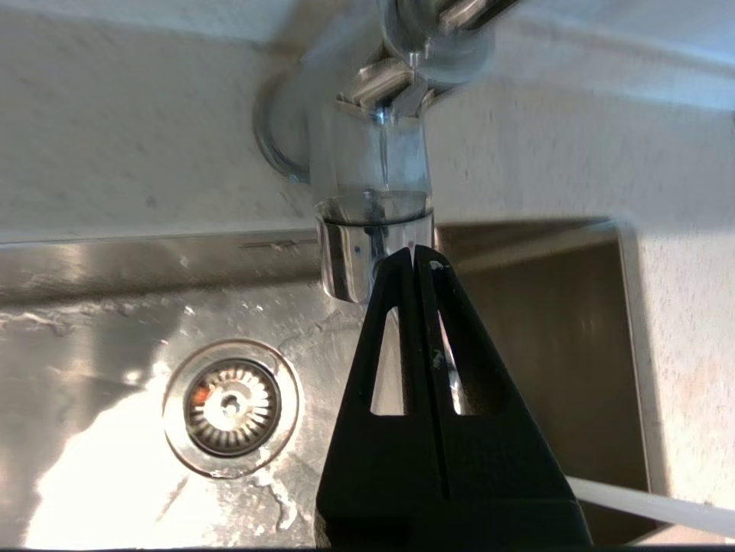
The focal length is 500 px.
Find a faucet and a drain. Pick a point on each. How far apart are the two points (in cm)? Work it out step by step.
Faucet: pixel (401, 48), depth ≈ 13.1 cm
Drain: pixel (231, 393), depth ≈ 42.9 cm
Offset in the image plane ≈ 20.5 cm
Depth offset = 42.9 - 13.1 = 29.8 cm
Total distance = √(offset in the image plane² + depth offset²) = √(20.5² + 29.8²) = 36.2 cm
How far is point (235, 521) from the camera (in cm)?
42.1
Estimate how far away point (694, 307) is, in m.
0.377
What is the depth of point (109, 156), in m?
0.203
